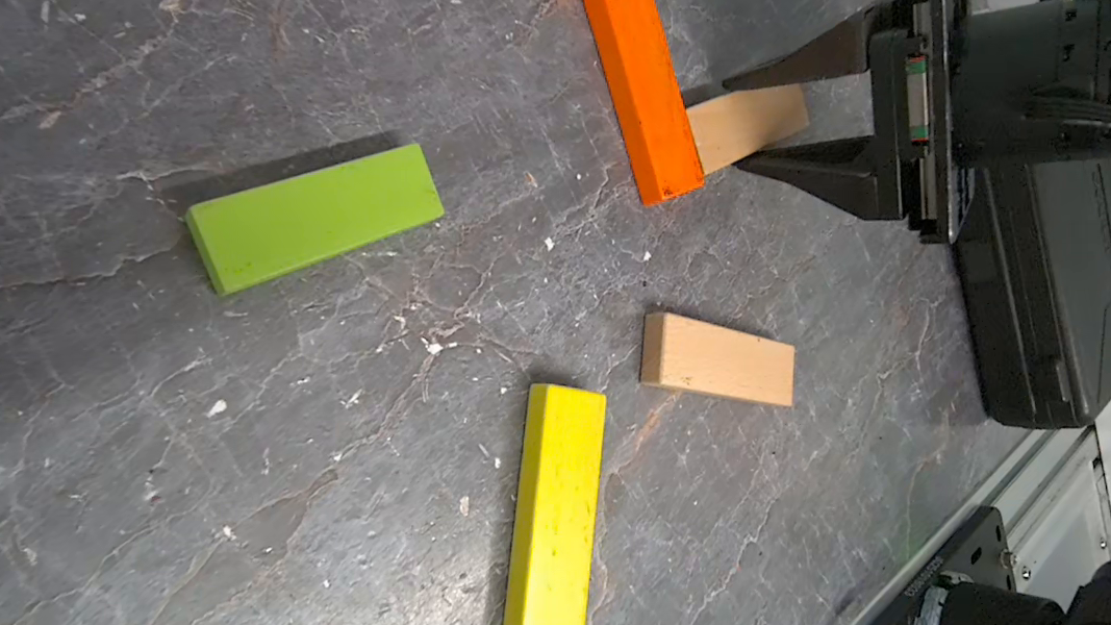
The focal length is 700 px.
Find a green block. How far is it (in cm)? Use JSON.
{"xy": [269, 230], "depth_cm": 20.7}
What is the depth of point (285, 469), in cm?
21.6
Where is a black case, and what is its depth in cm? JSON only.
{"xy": [1053, 274], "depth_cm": 44.0}
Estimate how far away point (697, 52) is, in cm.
34.2
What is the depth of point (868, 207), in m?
0.307
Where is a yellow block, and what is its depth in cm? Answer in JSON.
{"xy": [566, 413], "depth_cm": 26.4}
